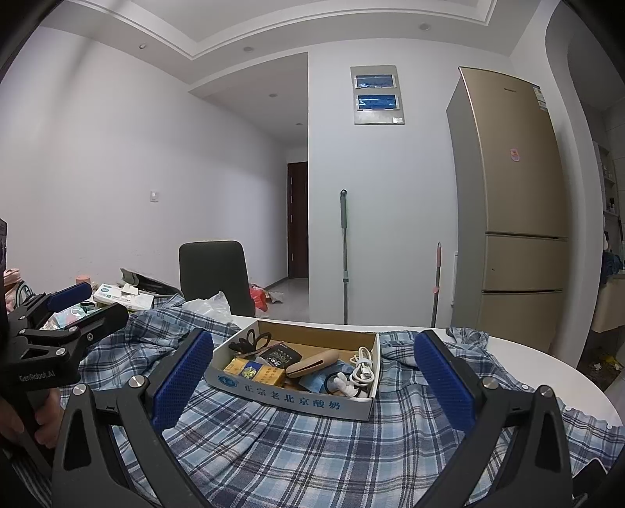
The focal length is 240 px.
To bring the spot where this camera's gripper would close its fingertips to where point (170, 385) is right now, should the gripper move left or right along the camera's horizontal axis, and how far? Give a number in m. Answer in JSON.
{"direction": "left", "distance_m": 0.055}

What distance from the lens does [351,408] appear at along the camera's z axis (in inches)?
9.28

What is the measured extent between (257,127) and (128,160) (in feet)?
7.35

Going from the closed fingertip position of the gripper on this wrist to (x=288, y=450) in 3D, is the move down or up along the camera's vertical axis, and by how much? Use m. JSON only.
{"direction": "down", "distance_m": 0.162}

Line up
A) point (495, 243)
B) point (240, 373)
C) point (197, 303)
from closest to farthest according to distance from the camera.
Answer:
point (240, 373) → point (197, 303) → point (495, 243)

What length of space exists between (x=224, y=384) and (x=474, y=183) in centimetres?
121.0

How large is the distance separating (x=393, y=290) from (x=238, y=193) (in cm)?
227.9

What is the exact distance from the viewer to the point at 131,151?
1.30 m

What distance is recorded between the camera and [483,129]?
28.43 inches

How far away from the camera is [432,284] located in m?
1.34

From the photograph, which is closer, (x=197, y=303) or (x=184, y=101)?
(x=197, y=303)

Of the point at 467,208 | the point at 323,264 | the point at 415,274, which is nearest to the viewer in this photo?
the point at 467,208

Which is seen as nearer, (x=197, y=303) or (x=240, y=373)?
(x=240, y=373)

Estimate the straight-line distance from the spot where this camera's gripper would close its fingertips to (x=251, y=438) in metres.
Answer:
0.18

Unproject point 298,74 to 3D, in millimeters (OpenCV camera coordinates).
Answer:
(-119, -1737, 1733)

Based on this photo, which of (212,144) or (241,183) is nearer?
(212,144)

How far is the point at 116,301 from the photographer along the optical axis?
1.453 ft

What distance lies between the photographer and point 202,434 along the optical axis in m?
0.20

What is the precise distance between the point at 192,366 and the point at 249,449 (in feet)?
0.60

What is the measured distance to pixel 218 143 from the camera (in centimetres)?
233.6

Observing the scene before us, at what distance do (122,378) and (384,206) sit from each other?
1.44 metres

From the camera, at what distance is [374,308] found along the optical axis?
145.6 centimetres

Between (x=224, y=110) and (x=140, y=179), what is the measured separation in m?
1.51

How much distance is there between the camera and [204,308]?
50.7 centimetres

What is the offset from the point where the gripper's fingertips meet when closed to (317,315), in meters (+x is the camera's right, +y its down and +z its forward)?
(0.038, 0.323, 1.443)

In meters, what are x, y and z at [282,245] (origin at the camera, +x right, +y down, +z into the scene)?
(-0.513, -0.272, 4.197)

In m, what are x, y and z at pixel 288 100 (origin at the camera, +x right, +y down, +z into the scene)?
(-0.263, -1.838, 2.294)
